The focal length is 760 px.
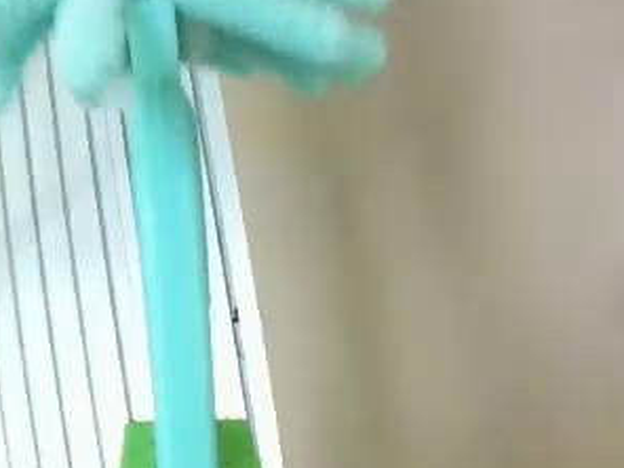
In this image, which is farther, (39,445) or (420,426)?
(39,445)

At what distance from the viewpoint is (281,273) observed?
0.323 metres

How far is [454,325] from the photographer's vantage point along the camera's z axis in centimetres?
29.7

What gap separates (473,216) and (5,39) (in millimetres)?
222

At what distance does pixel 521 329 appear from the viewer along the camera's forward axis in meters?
0.288

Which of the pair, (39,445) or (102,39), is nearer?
(102,39)

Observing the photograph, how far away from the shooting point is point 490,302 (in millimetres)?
293

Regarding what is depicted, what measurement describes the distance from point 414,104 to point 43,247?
1.113ft

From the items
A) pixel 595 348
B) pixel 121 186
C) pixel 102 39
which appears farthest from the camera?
pixel 121 186

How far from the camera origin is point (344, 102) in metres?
0.319

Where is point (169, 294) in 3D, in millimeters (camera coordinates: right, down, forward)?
(-19, 8, 102)

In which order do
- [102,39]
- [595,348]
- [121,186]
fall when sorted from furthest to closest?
[121,186]
[595,348]
[102,39]

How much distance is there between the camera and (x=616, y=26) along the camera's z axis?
0.924 ft

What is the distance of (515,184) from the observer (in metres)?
0.293

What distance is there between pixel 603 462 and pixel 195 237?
231 mm

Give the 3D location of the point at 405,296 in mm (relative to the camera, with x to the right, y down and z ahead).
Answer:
(38, 25, 305)

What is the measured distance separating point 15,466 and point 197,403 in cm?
50.3

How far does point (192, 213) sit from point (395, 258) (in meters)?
0.211

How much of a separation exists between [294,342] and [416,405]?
0.058 metres

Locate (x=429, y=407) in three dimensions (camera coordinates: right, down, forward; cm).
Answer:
(4.8, 6.9, 29.8)

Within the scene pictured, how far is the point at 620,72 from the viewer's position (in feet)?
0.920

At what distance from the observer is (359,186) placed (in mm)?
314

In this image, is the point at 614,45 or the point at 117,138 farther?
the point at 117,138
